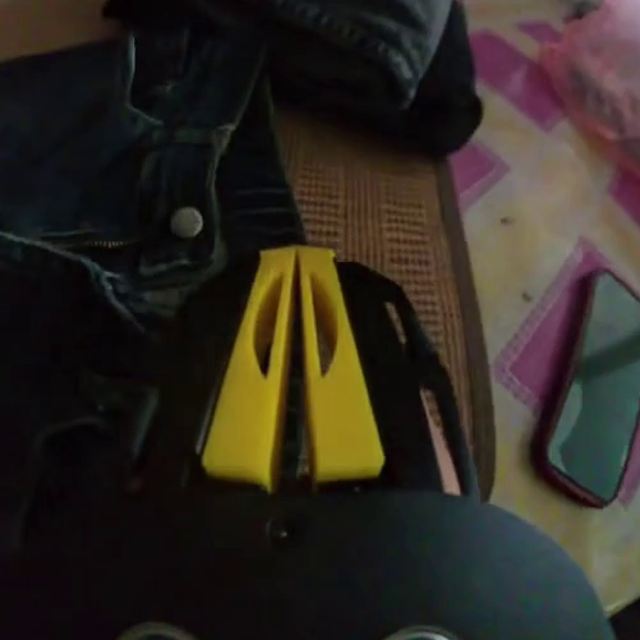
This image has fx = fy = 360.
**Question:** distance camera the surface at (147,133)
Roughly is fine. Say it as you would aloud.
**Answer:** twenty-two centimetres

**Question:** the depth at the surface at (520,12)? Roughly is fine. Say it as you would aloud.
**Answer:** forty-eight centimetres

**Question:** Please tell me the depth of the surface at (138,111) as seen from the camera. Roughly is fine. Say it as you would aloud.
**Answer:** twenty-two centimetres

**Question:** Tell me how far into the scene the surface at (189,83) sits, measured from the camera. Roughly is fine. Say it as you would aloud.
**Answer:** twenty-three centimetres

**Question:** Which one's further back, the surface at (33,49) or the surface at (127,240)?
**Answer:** the surface at (33,49)

